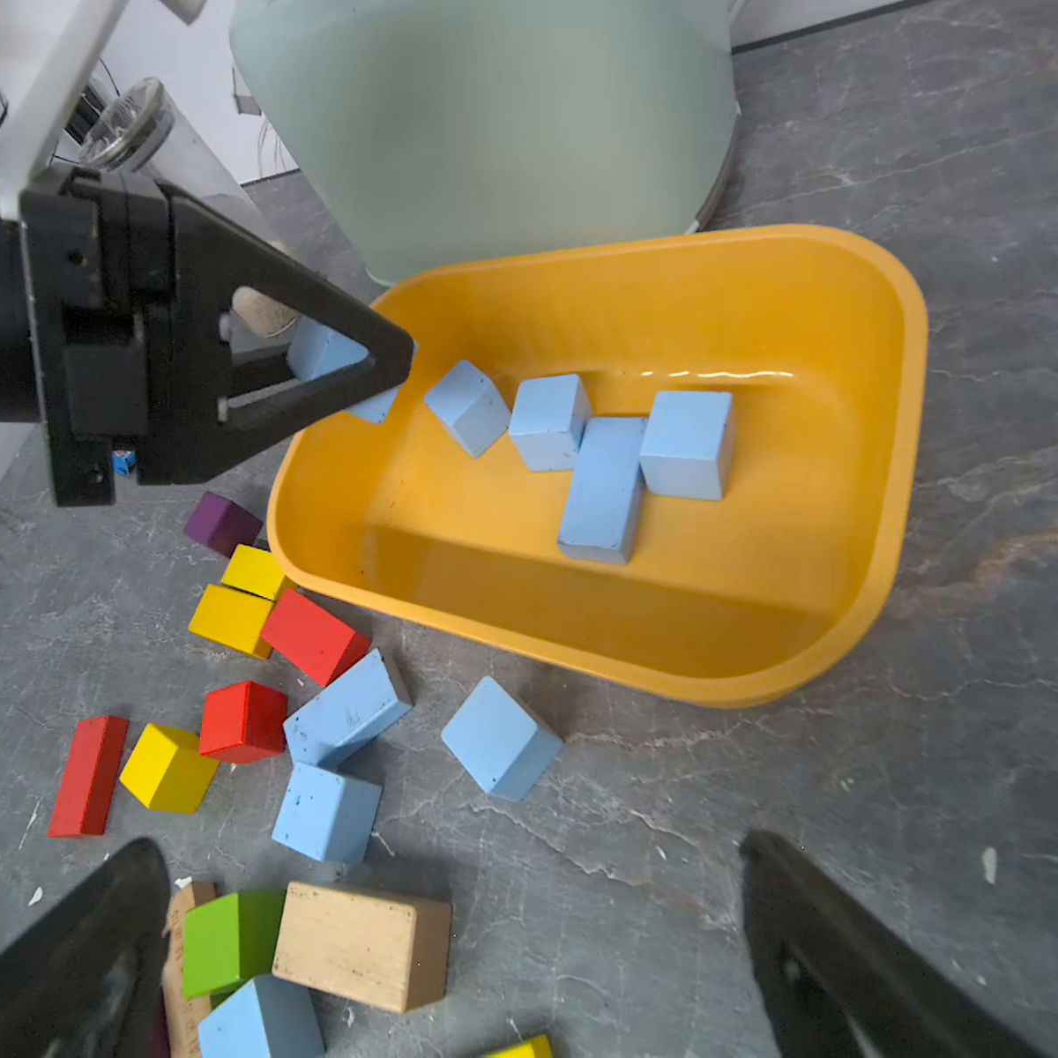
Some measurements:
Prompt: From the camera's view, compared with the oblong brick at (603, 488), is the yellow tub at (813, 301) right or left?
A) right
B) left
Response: A

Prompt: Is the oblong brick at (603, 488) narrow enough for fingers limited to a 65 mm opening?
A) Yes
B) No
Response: A

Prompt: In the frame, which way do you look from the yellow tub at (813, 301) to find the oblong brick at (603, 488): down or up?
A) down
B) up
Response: A

